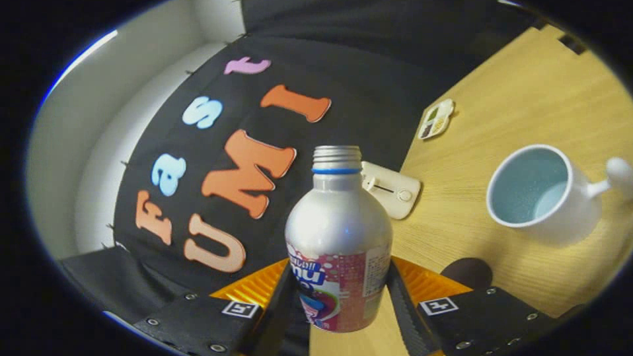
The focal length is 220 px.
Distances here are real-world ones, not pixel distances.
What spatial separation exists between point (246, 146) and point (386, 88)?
58.1 cm

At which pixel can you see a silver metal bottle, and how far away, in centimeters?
(337, 235), 9.8 centimeters

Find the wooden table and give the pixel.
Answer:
[519,104]

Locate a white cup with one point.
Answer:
[541,192]

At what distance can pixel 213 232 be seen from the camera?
752 mm

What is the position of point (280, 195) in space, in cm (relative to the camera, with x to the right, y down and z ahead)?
(-12.6, 7.1, 74.6)

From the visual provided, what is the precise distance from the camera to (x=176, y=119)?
787 millimetres

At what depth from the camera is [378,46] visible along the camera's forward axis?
68.7 centimetres

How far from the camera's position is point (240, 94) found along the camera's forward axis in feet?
2.54

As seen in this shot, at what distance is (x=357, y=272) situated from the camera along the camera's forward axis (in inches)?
3.93

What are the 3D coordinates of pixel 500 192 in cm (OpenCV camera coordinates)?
(13.2, 1.1, 11.4)

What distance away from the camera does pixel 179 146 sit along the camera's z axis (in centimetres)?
78.3

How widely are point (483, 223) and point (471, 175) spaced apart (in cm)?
9.9

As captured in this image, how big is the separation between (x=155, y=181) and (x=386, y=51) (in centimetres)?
116.7

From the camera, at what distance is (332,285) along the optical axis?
10.2cm

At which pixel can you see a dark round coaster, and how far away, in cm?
[468,271], 19.2 cm

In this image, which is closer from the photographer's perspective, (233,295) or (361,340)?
(233,295)

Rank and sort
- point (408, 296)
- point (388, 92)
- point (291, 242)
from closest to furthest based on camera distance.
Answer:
point (408, 296) < point (291, 242) < point (388, 92)

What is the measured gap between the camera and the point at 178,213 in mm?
766

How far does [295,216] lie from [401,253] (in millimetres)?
369

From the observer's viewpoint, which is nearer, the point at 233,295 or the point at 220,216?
the point at 233,295
